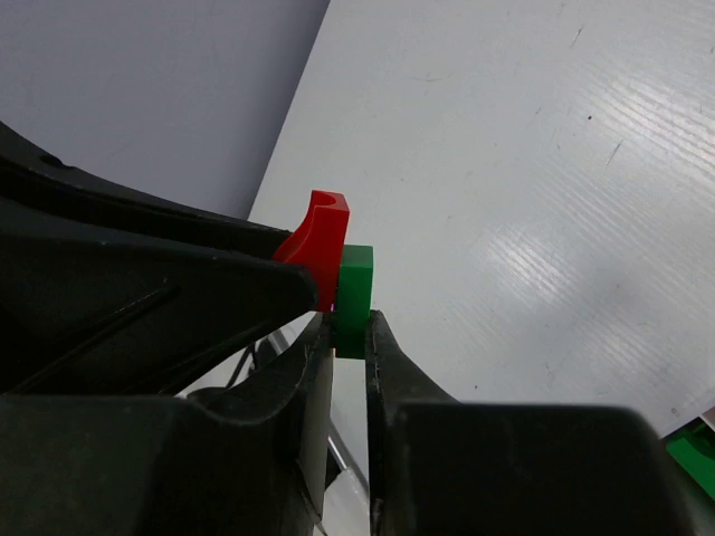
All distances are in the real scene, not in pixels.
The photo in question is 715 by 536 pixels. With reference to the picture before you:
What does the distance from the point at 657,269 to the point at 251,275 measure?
254 millimetres

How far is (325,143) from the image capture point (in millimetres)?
508

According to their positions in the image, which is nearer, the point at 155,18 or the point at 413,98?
the point at 413,98

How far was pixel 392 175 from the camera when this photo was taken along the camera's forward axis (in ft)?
1.401

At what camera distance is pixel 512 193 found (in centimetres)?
33.3

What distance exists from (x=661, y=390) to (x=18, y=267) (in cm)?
31.3

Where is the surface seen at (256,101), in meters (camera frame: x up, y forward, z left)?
(0.217, 0.576, 0.145)

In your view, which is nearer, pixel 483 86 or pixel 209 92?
pixel 483 86

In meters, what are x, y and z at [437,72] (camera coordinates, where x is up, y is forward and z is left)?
(0.171, 0.385, -0.062)

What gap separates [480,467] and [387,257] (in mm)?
403

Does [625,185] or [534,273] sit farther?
[534,273]

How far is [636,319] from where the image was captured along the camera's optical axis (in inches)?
10.69

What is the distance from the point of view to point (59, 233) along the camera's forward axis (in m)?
0.098

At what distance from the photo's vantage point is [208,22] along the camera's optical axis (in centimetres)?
48.9

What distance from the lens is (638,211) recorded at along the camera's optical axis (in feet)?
0.885

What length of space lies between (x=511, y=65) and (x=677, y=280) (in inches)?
7.60

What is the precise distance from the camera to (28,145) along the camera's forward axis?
0.127m

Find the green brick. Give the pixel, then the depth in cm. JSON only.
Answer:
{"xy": [356, 279], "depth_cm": 12.7}
